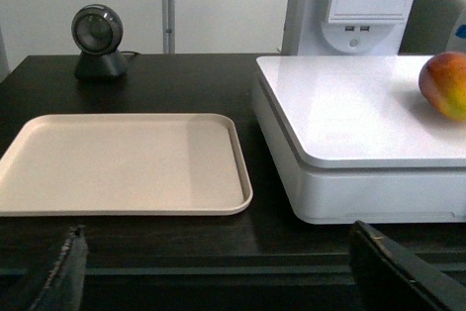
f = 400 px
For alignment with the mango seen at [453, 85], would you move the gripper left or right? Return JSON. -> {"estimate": "right"}
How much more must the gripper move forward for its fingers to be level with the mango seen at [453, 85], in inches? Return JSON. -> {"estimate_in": 11.4}
